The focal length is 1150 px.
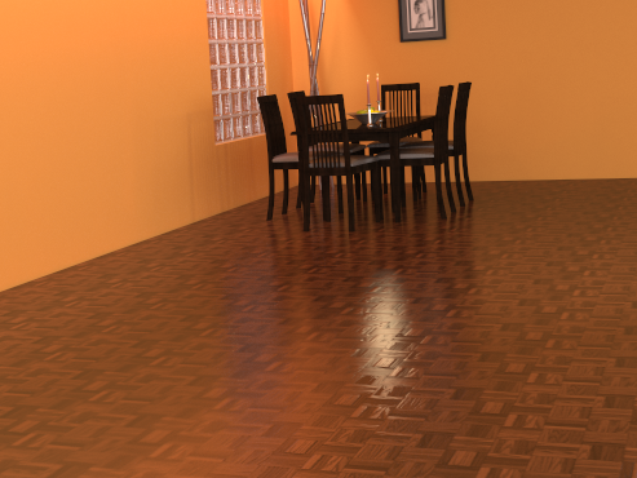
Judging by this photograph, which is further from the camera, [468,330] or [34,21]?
[34,21]

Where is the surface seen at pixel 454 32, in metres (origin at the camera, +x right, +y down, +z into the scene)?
(1.04, -1.59, 8.85)

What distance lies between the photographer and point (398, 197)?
6.92m

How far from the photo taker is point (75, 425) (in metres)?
3.26

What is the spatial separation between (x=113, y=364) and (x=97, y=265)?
2.13 m

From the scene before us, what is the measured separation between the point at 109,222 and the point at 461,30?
3664 millimetres

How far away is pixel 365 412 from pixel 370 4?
6209mm

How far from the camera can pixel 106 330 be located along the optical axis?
4.45 m

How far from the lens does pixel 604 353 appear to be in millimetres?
3789

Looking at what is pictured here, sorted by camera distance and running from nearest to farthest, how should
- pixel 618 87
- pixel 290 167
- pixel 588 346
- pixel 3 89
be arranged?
pixel 588 346 < pixel 3 89 < pixel 290 167 < pixel 618 87

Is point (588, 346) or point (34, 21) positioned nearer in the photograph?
point (588, 346)

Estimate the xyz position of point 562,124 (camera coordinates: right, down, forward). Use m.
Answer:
(1.82, -0.86, 8.72)

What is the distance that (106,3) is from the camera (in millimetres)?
6343

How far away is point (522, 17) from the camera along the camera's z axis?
341 inches

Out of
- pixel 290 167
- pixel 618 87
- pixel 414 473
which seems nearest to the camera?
pixel 414 473

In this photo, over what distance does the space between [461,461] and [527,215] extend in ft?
14.1

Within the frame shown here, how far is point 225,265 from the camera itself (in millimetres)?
5780

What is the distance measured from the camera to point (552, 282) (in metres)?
4.96

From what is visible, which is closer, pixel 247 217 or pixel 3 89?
pixel 3 89

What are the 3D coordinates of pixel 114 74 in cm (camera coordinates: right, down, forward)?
(-116, -94, 643)

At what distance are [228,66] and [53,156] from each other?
2508 millimetres

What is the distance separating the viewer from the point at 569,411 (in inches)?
126

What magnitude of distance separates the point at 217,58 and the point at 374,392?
4810mm
